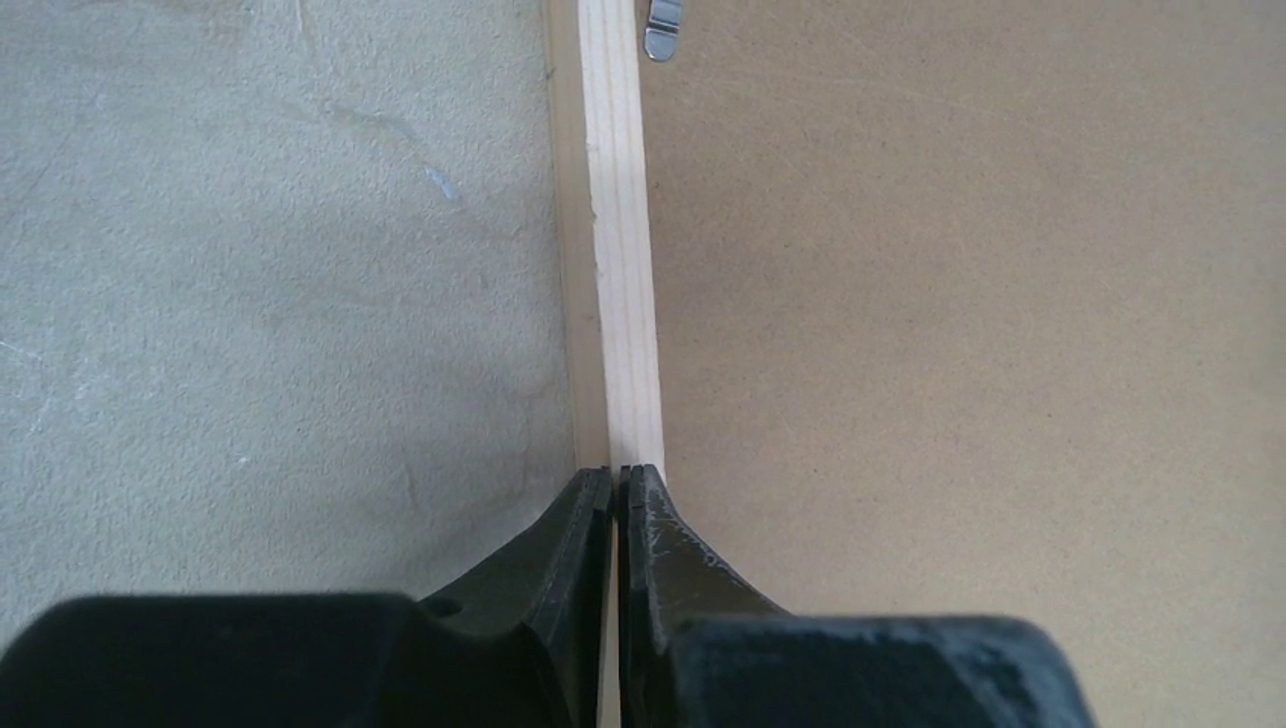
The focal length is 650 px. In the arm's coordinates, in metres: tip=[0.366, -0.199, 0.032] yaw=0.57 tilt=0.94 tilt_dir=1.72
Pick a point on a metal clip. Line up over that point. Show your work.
Metal clip: pixel (654, 46)
Going straight down, the gripper lands at: (581, 468)
Offset right in the image ≈ 0.018 m
Offset up in the image ≈ 0.111 m
Image right, in the arm's axes = (cos(yaw), sin(yaw)) = (cos(0.57), sin(0.57)) = (0.842, 0.540)
Image up, in the arm's axes = (-sin(yaw), cos(yaw)) = (-0.540, 0.842)
Move = offset right · image right + offset up · image up = 0.018 · (0.842, 0.540) + 0.111 · (-0.540, 0.842) = (-0.045, 0.103) m
New position = tip + move = (0.366, -0.199) + (-0.045, 0.103) = (0.321, -0.096) m
Distance to move = √((-0.045)² + 0.103²) = 0.112 m
Lined up to begin with (within 0.02 m)? 0.112 ≥ 0.02, so no
